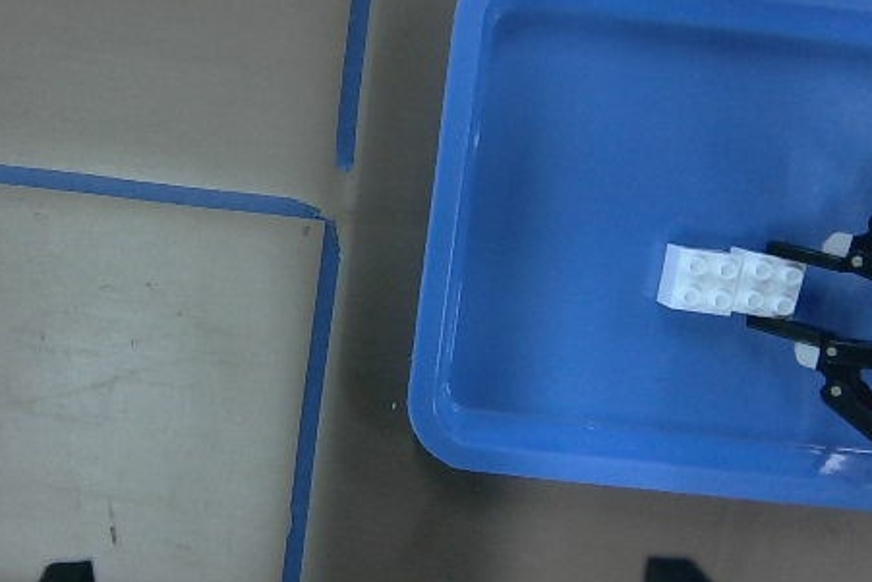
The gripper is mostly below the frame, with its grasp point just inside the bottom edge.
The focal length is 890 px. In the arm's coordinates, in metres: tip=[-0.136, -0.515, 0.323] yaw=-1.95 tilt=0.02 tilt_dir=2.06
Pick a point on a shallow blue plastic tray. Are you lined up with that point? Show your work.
Shallow blue plastic tray: at (640, 103)
Where the gripper would land: (334, 281)
Offset right in the picture ≈ 0.163 m
Offset up in the picture ≈ 0.095 m
Picture right, in the arm's axes = (cos(yaw), sin(yaw)) = (cos(-1.95), sin(-1.95)) = (-0.370, -0.929)
Picture up, in the arm's axes = (-sin(yaw), cos(yaw)) = (0.929, -0.370)
Move = offset right · picture right + offset up · picture up = 0.163 · (-0.370, -0.929) + 0.095 · (0.929, -0.370) = (0.028, -0.187) m
Target = tip + move = (-0.136, -0.515) + (0.028, -0.187) = (-0.108, -0.702) m
Length of the move = √(0.028² + (-0.187)²) = 0.189 m
Lined up (within 0.02 m)? 0.189 ≥ 0.02, so no
